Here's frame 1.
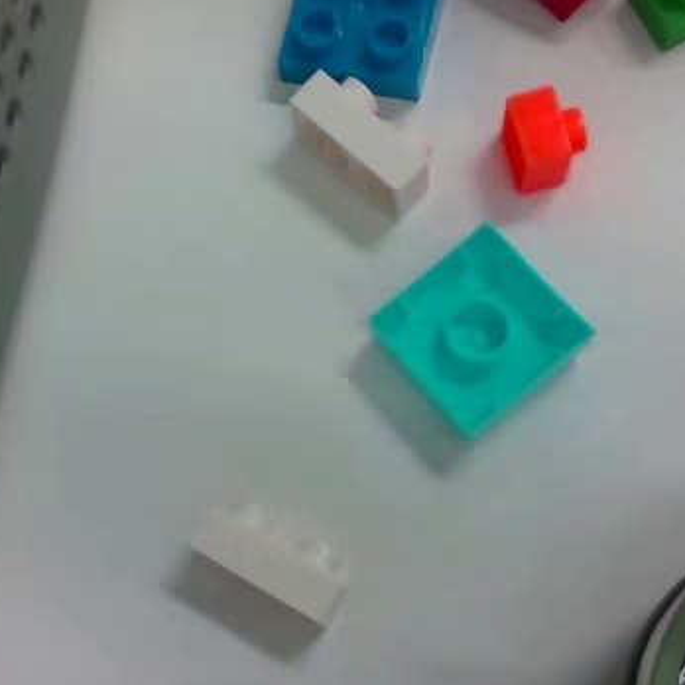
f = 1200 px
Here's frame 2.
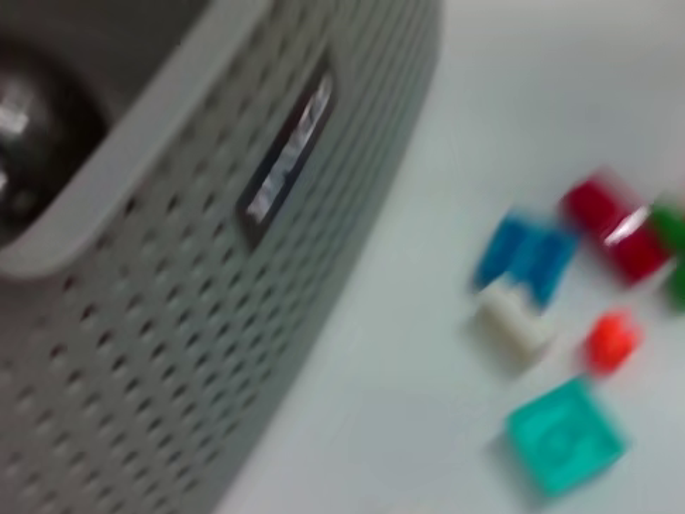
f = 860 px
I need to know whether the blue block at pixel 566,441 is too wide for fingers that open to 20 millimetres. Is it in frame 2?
Yes
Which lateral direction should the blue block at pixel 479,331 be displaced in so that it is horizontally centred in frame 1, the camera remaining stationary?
Left
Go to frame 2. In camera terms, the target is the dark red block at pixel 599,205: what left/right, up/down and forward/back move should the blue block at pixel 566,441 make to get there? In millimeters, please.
Right by 21 millimetres / up by 91 millimetres / forward by 49 millimetres
